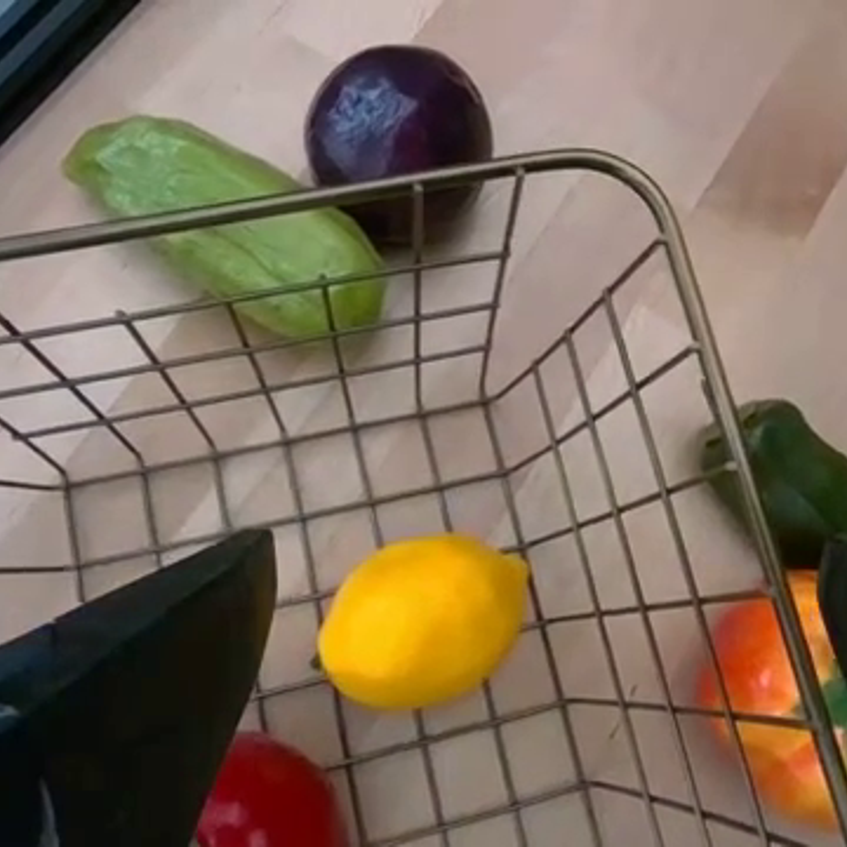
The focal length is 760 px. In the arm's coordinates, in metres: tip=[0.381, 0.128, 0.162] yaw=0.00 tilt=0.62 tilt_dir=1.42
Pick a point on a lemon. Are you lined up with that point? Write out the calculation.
Lemon: pixel (422, 617)
Going straight down, the gripper lands at: (478, 603)
Offset right in the picture ≈ -0.018 m
Offset up in the picture ≈ -0.004 m
Picture right, in the arm's axes = (cos(yaw), sin(yaw)) = (cos(0.00), sin(0.00)) = (1.000, 0.000)
Picture up, in the arm's axes = (-sin(yaw), cos(yaw)) = (0.000, 1.000)
Move = offset right × picture right + offset up × picture up = -0.018 × (1.000, 0.000) + (-0.004) × (0.000, 1.000) = (-0.018, -0.004) m
New position = tip + move = (0.381, 0.128) + (-0.018, -0.004) = (0.363, 0.124) m
Length of the move = √((-0.018)² + (-0.004)²) = 0.018 m
Lined up (within 0.02 m)? 0.018 < 0.02, so yes
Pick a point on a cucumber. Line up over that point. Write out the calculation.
Cucumber: pixel (215, 255)
Going straight down, the gripper lands at: (478, 603)
Offset right in the picture ≈ -0.093 m
Offset up in the picture ≈ 0.121 m
Picture right, in the arm's axes = (cos(yaw), sin(yaw)) = (cos(0.00), sin(0.00)) = (1.000, 0.000)
Picture up, in the arm's axes = (-sin(yaw), cos(yaw)) = (0.000, 1.000)
Move = offset right × picture right + offset up × picture up = -0.093 × (1.000, 0.000) + 0.121 × (0.000, 1.000) = (-0.093, 0.121) m
New position = tip + move = (0.381, 0.128) + (-0.093, 0.121) = (0.288, 0.249) m
Length of the move = √((-0.093)² + 0.121²) = 0.153 m
Already lined up (within 0.02 m)? 0.153 ≥ 0.02, so no
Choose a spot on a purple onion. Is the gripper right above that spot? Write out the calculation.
Purple onion: pixel (398, 118)
Going straight down, the gripper lands at: (478, 603)
Offset right in the picture ≈ -0.029 m
Offset up in the picture ≈ 0.171 m
Picture right, in the arm's axes = (cos(yaw), sin(yaw)) = (cos(0.00), sin(0.00)) = (1.000, 0.000)
Picture up, in the arm's axes = (-sin(yaw), cos(yaw)) = (0.000, 1.000)
Move = offset right × picture right + offset up × picture up = -0.029 × (1.000, 0.000) + 0.171 × (0.000, 1.000) = (-0.029, 0.171) m
New position = tip + move = (0.381, 0.128) + (-0.029, 0.171) = (0.352, 0.299) m
Length of the move = √((-0.029)² + 0.171²) = 0.173 m
Lined up (within 0.02 m)? 0.173 ≥ 0.02, so no
